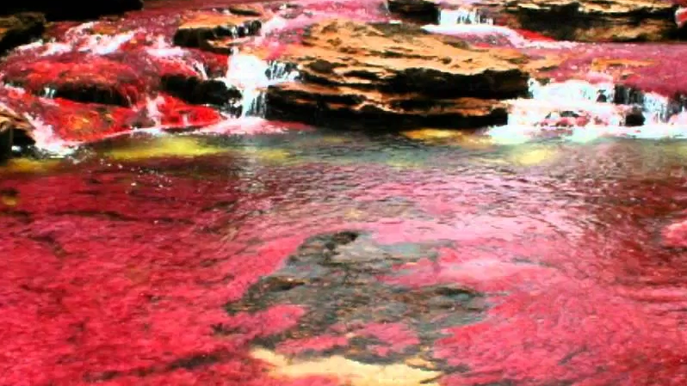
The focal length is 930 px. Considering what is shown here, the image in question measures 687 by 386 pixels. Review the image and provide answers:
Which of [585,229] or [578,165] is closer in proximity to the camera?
[585,229]

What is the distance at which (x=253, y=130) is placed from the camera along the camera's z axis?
13697 millimetres

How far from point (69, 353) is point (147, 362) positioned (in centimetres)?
56

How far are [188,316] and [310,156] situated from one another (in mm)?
5579

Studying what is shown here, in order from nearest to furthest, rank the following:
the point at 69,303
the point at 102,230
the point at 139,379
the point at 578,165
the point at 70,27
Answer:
the point at 139,379 < the point at 69,303 < the point at 102,230 < the point at 578,165 < the point at 70,27

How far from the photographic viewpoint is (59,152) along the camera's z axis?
484 inches

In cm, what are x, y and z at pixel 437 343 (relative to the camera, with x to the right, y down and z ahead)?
(63, 102, 630)

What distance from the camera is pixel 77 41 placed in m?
16.1

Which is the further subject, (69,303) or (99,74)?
(99,74)

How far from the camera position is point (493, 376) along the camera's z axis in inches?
230

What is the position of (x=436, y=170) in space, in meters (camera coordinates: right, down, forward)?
(1.09, -0.26, 11.20)

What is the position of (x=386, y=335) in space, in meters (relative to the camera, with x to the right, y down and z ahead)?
(0.29, 0.99, 6.42)

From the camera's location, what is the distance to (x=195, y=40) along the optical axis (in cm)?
1600

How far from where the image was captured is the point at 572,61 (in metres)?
15.5

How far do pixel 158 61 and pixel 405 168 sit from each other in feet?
19.2

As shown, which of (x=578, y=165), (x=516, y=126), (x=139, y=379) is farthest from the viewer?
(x=516, y=126)

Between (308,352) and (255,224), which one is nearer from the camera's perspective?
(308,352)

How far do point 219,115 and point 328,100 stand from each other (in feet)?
5.74

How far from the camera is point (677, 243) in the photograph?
27.6ft

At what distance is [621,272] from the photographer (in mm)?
7660

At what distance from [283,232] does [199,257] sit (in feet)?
3.32

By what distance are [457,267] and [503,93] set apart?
715cm

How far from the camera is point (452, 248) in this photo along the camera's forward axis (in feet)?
27.2
